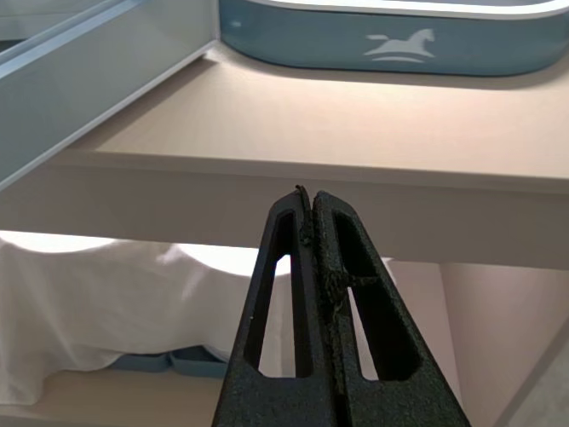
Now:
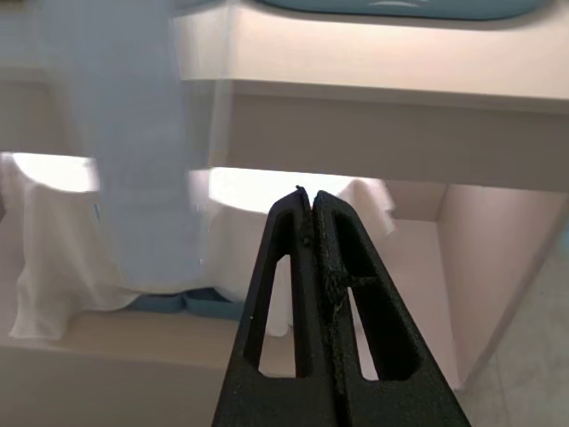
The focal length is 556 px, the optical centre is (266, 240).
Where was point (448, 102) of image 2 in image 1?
[463, 183]
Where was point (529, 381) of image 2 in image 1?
[537, 422]
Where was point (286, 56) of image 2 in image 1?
[274, 126]
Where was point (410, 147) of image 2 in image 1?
[418, 228]
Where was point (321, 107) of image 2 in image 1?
[315, 188]
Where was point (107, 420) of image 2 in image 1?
out of view
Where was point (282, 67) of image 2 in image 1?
[269, 142]
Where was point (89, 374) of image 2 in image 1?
out of view
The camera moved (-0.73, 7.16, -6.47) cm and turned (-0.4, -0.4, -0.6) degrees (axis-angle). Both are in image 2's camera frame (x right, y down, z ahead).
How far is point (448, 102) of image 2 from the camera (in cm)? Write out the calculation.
Match in image 1: (463, 183)
Lens distortion: small
Without the rotation = (463, 183) rotated by (0.4, 0.4, 0.6) degrees = (468, 181)
Parallax in y = 181 − 102 = 79 px
Pixels from centre = 181 − 240 = -59 px
Depth = (focal length × move down − pixels from centre × move ahead) ÷ parallax = (556 × 7.16 − (-59) × (-6.47)) ÷ 79 = (3980.96 − 381.73) ÷ 79 = 3599.23 ÷ 79 = 45.6 cm
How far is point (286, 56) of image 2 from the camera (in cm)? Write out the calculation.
Match in image 1: (274, 126)
Lens distortion: small
Without the rotation = (274, 126) rotated by (0.4, 0.4, 0.6) degrees = (279, 122)
Parallax in y = 122 − 56 = 66 px
Pixels from centre = 122 − 240 = -118 px
Depth = (focal length × move down − pixels from centre × move ahead) ÷ parallax = (556 × 7.16 − (-118) × (-6.47)) ÷ 66 = (3980.96 − 763.46) ÷ 66 = 3217.5 ÷ 66 = 48.8 cm
